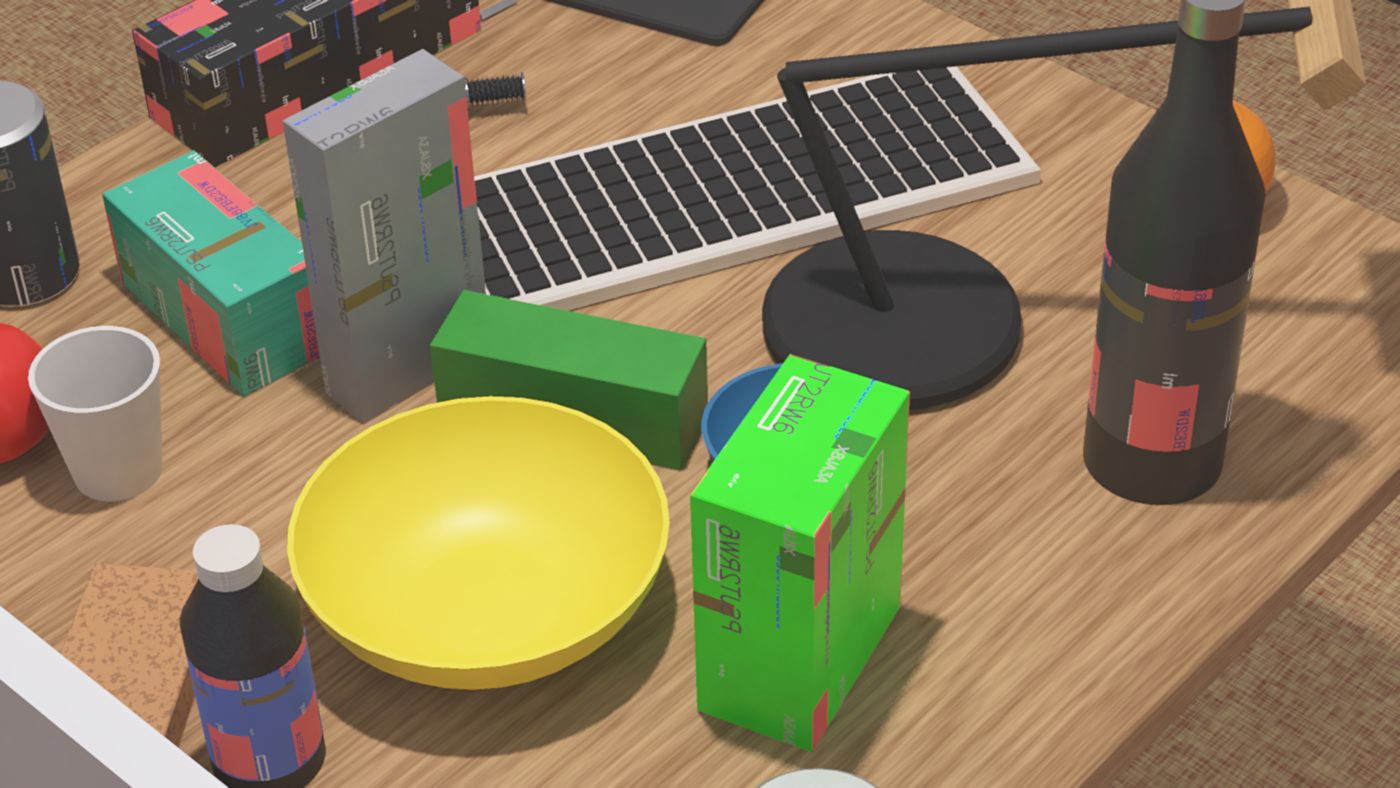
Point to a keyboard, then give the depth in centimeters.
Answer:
[738,188], 159.4 centimeters

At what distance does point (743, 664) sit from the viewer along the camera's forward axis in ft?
4.15

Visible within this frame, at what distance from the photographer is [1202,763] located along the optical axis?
205.0 cm

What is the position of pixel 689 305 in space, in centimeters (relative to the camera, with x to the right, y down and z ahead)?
(-0.6, -5.2, 153.6)

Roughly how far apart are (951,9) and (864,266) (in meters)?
1.40

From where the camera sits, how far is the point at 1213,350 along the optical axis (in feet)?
4.38

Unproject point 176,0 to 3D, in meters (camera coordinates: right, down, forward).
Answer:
(-0.572, -0.430, 2.868)

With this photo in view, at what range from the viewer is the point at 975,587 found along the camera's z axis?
1364mm

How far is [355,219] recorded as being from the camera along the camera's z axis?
1378 millimetres

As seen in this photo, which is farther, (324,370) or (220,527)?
(324,370)

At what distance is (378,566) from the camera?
4.495 ft

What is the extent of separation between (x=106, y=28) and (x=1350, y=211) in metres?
1.64

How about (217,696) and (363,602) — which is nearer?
(217,696)

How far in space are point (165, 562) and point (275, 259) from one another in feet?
0.61

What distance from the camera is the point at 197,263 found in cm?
146.6

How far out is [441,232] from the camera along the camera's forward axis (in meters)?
1.43

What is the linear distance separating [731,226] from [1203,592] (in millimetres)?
377

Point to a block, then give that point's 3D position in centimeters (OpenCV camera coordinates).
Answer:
[577, 369], at (-6.6, -1.3, 141.2)

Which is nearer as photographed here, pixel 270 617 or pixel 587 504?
pixel 270 617
